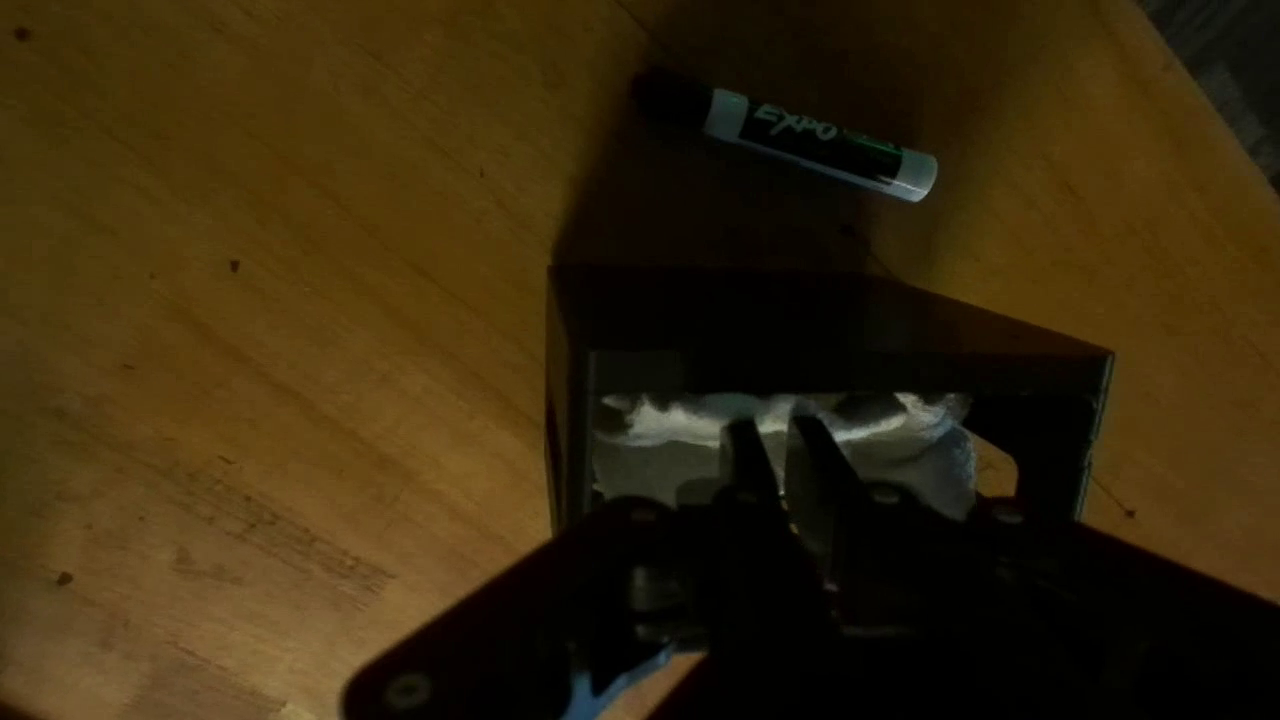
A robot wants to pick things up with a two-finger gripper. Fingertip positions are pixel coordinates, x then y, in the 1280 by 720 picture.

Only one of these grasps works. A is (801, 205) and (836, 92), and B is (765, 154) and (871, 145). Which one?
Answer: A

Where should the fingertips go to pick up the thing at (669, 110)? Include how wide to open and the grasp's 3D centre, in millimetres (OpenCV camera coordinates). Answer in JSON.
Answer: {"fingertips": [[762, 186], [794, 85]], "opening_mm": 39, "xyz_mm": [52, -87, 282]}

